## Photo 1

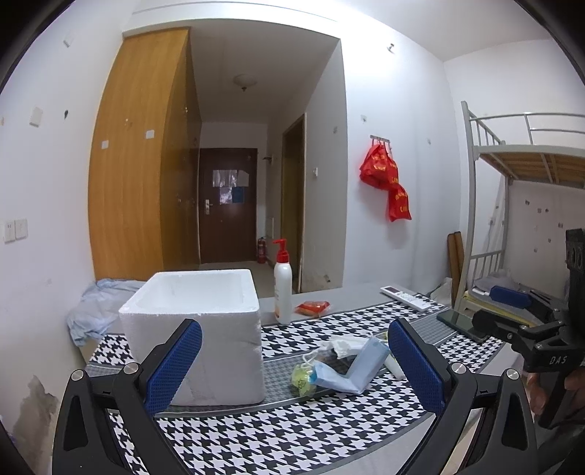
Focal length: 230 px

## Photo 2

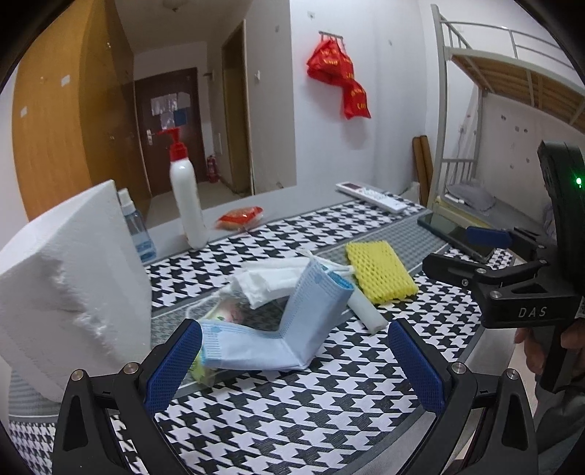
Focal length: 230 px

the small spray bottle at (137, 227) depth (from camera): 0.30 metres
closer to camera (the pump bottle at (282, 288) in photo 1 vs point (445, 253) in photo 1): The pump bottle at (282, 288) in photo 1
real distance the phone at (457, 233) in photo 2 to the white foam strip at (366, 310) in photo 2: 0.28 metres
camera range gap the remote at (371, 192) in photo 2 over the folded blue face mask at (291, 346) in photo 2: 0.30 metres
